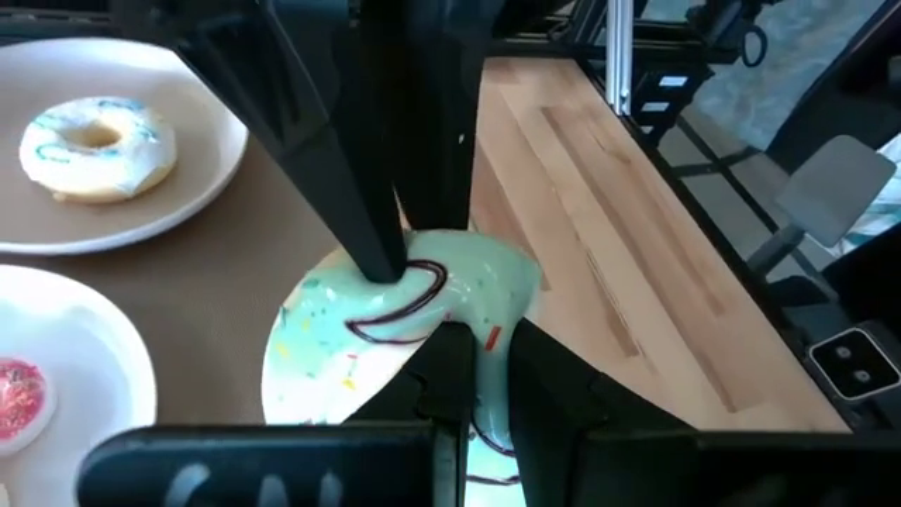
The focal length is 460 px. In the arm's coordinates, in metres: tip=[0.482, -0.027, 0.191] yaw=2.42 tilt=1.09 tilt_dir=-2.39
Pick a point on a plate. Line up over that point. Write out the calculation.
Plate: at (58, 71)
Spot straight below the gripper: (495, 338)
Gap right in the image ~ -0.297 m
Gap up in the image ~ 0.279 m
Image right, in the arm's axes = (cos(yaw), sin(yaw)) = (cos(2.42), sin(2.42)) = (-0.751, 0.661)
Image up, in the arm's axes = (-sin(yaw), cos(yaw)) = (-0.661, -0.751)
Move = gap right * image right + gap up * image up = -0.297 * (-0.751, 0.661) + 0.279 * (-0.661, -0.751) = (0.039, -0.406) m
Goal = tip + move = (0.482, -0.027) + (0.039, -0.406) = (0.521, -0.433) m
Distance to move = sqrt(0.039**2 + (-0.406)**2) = 0.408 m
Already lined up (within 0.02 m)? 0.408 >= 0.02, so no
